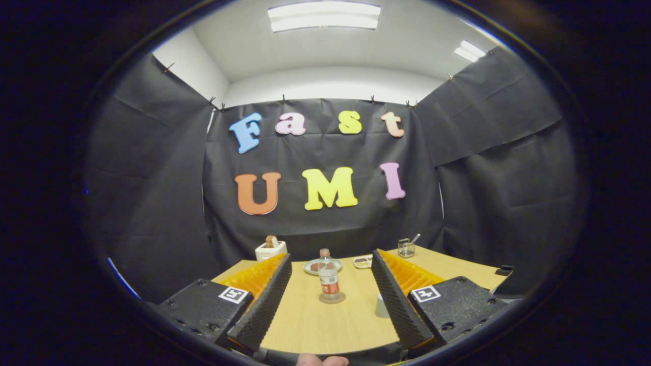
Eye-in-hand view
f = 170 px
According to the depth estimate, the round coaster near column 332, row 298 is 17.3 in from the camera.
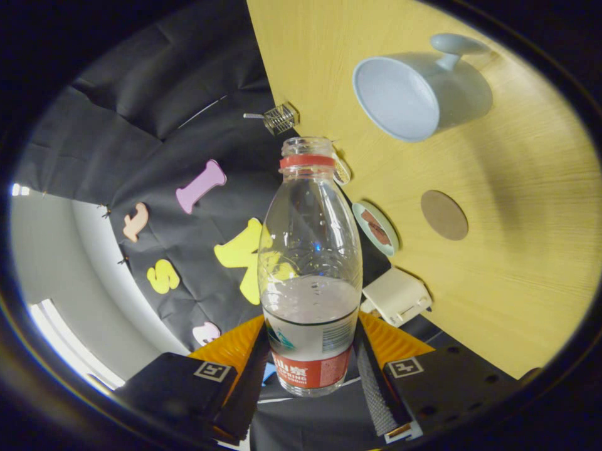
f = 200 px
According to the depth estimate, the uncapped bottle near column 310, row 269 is 3.6 in from the camera.
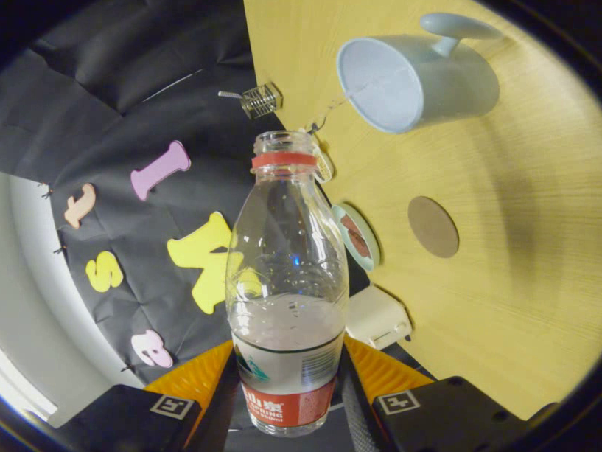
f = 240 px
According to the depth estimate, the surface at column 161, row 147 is 30.1 in from the camera.
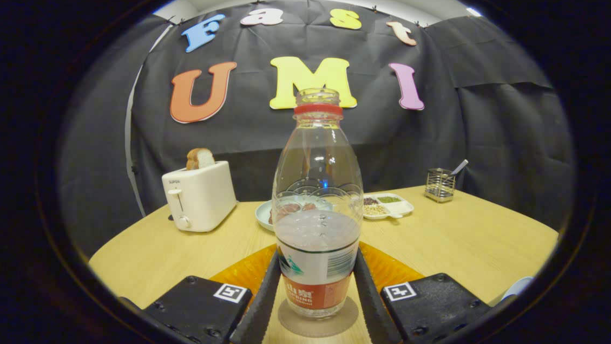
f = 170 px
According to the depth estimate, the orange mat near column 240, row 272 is 3.6 in from the camera.
